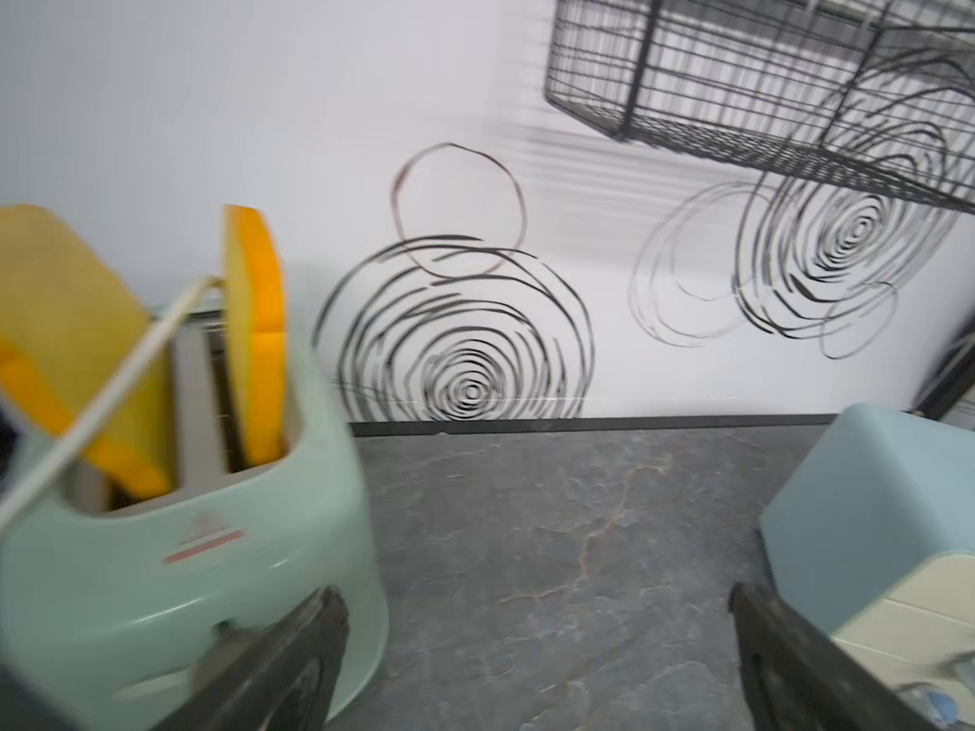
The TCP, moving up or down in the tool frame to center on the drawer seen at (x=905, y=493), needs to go 9.8 cm down.
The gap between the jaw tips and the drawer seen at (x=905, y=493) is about 29.3 cm.
